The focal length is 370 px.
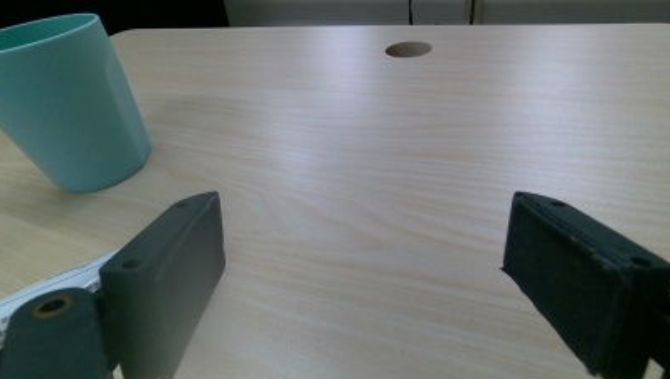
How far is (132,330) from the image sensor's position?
0.064 metres

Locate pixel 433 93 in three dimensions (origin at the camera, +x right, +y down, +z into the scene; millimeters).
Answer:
(82, -80, 306)

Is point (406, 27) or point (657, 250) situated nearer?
point (657, 250)

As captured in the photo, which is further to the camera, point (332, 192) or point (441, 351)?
point (332, 192)

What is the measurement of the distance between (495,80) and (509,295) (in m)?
0.218

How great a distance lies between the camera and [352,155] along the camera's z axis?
0.817ft

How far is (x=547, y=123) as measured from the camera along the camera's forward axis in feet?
0.828

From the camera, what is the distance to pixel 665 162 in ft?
0.685

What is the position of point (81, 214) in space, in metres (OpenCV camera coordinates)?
(-0.166, 0.017, 0.237)

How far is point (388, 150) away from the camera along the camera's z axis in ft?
0.816

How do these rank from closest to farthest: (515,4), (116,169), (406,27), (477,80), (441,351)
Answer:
(441,351) < (116,169) < (477,80) < (406,27) < (515,4)

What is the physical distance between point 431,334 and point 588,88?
24.9cm

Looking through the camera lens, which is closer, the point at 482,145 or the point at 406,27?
the point at 482,145

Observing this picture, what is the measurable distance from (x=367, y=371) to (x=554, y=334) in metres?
0.074

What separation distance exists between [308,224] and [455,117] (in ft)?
0.480

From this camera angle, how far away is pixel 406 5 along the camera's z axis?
141.1cm

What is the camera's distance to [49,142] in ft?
0.743

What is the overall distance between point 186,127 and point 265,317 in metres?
0.213

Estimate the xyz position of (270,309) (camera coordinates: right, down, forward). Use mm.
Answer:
(-29, 54, 164)

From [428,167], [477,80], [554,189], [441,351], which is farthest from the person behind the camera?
[477,80]

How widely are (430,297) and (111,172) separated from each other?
22.6 centimetres

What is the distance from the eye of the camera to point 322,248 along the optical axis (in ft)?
0.618

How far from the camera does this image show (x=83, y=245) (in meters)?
0.213
